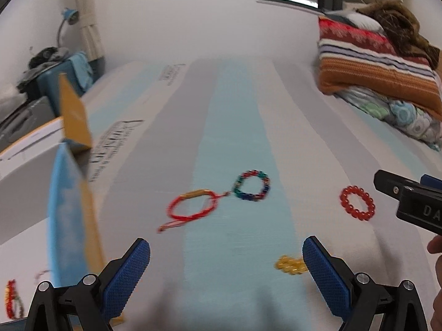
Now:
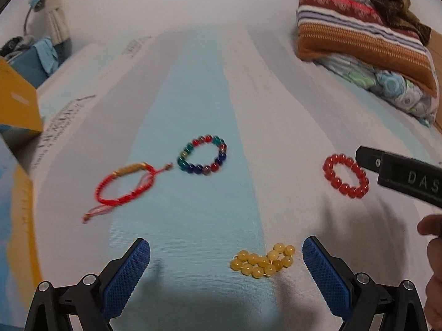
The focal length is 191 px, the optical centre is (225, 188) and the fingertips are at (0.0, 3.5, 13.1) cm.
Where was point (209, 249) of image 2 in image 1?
[260, 254]
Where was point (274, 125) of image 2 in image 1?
[302, 161]
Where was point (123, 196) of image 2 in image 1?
[192, 214]
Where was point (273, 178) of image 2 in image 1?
[303, 204]
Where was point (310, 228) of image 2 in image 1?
[330, 243]
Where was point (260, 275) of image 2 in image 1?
[296, 272]
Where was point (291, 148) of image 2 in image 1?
[316, 181]
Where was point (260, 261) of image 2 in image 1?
[296, 262]
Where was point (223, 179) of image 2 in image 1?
[268, 205]
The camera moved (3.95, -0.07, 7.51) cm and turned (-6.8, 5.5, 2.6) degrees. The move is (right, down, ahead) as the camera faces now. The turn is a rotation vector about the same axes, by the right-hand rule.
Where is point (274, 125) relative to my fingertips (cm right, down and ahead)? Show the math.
Same point in image 1: (302, 161)
Lens distortion: too large to triangulate
Depth by eye: about 28.5 cm
Right of the camera: about 7.8 cm
Down from the camera: about -10.2 cm
From the fingertips = (right, down, depth) - fingertips = (7.8, -10.2, 28.5) - (0.0, 3.5, 13.1) = (7.8, -13.7, 15.4) cm
Would closing now pinch that exact spot? no
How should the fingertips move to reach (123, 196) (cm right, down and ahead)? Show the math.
Same point in image 1: (192, 214)
Lens distortion: too large to triangulate
Depth by eye: about 17.9 cm
Right of the camera: about -10.7 cm
Down from the camera: about 0.8 cm
From the fingertips = (right, down, depth) - fingertips = (-10.7, 0.8, 17.9) - (0.0, 3.5, 13.1) = (-10.7, -2.7, 4.8) cm
Would closing now pinch that exact spot? no
